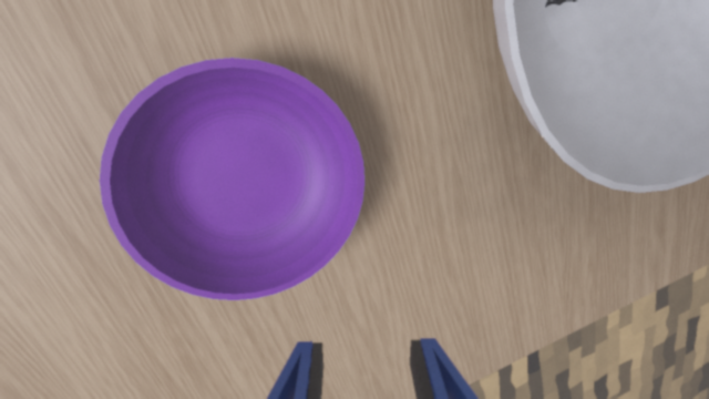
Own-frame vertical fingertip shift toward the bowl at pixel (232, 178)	up
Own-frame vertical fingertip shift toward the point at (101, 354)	down
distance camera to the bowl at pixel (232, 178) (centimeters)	16.4
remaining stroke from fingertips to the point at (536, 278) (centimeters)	13.2
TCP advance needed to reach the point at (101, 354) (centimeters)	6.8
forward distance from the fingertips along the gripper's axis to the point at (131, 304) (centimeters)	7.4
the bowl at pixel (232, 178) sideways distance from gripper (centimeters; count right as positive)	-5.2
